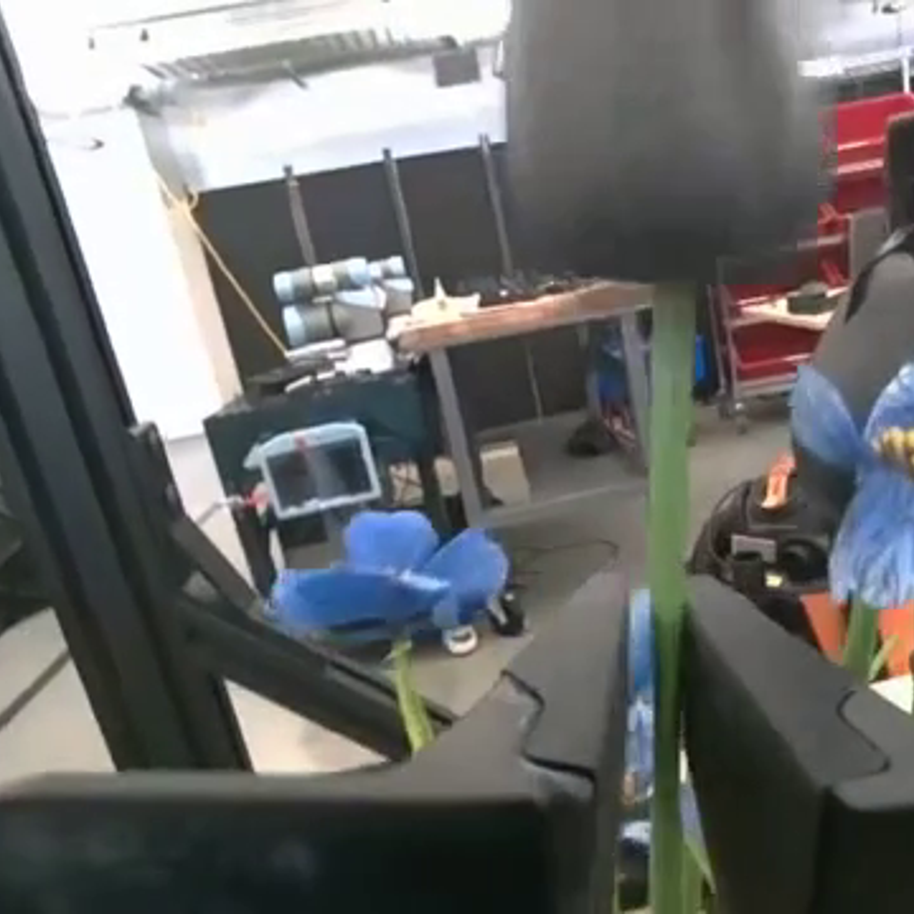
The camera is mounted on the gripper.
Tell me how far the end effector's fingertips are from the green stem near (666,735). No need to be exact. 2cm.
